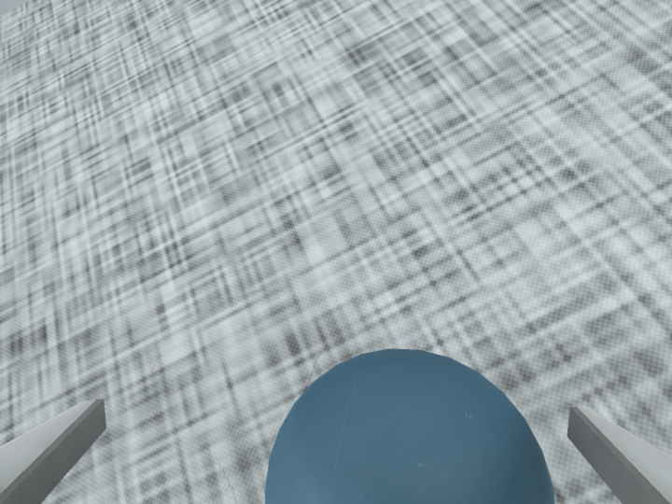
the ball at (405,438) z-depth	88 millimeters
depth to the point at (381,368)	104 millimeters
farthest of the point at (206,336) and the point at (109,162)	the point at (109,162)
camera range to the point at (399,7)	234 millimeters
the ball at (405,438) distance from the point at (206,336)	113 millimeters
the point at (655,392) distance from lens	137 millimeters
